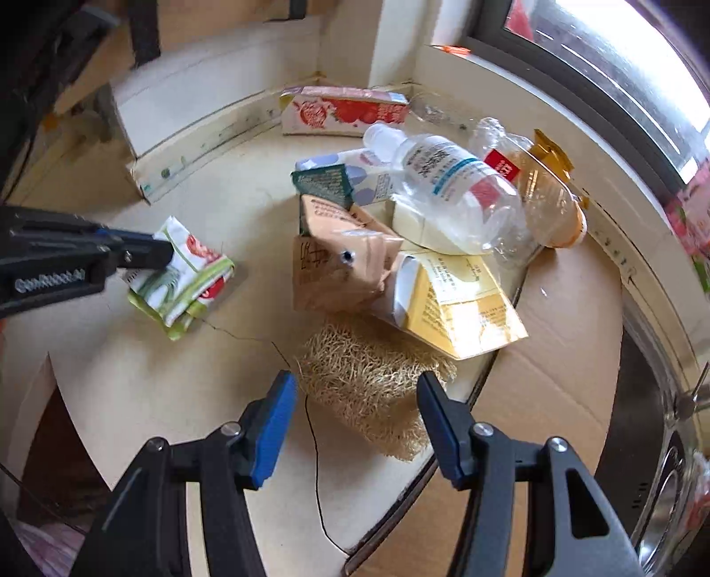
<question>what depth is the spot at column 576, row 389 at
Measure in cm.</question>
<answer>That's 18.3 cm.</answer>
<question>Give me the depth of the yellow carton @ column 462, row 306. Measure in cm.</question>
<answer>17.8 cm or so.</answer>
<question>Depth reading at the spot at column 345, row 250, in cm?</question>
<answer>Roughly 11.0 cm from the viewpoint.</answer>
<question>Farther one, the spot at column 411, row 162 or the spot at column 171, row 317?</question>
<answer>The spot at column 411, row 162 is more distant.</answer>
